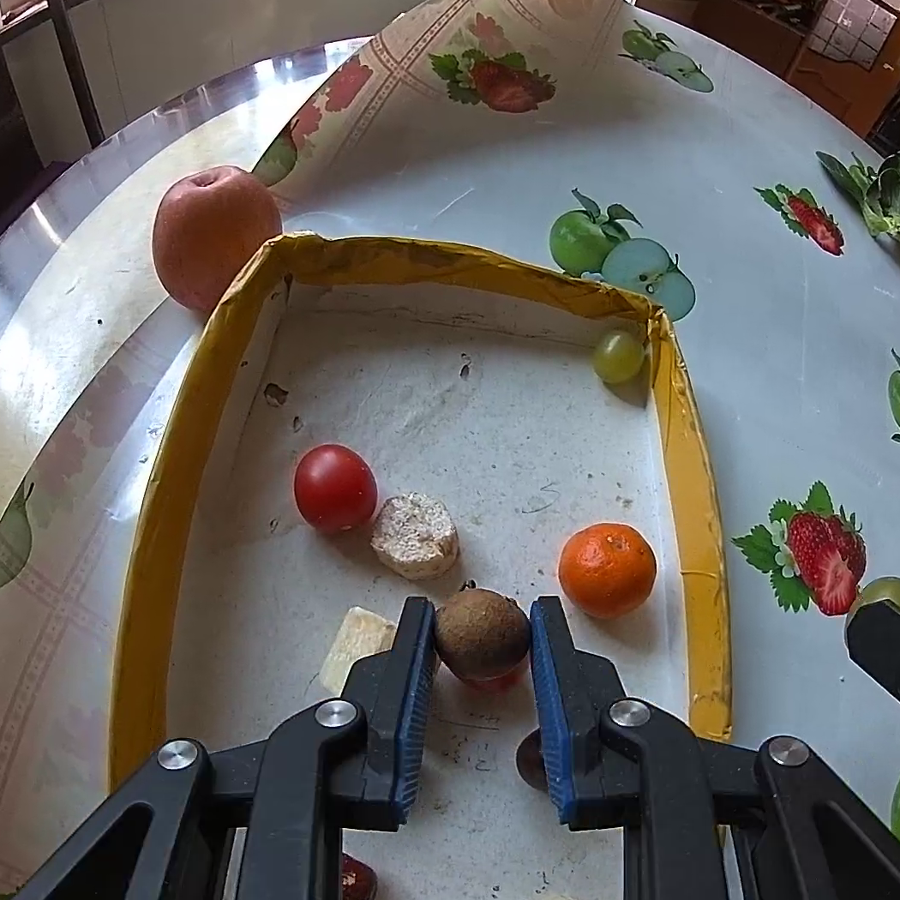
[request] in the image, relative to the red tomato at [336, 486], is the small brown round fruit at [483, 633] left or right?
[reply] Right.
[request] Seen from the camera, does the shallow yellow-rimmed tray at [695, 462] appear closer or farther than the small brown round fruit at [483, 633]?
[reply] Farther.
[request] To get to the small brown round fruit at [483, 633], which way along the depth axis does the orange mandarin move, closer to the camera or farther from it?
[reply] Closer.
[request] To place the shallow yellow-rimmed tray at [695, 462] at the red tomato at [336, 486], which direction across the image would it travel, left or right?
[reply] Left.
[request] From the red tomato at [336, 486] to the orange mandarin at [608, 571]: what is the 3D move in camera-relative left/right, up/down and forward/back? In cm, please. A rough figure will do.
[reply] 9 centimetres to the right, then 3 centimetres down, then 0 centimetres back.
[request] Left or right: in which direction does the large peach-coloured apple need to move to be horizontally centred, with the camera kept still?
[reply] Right.
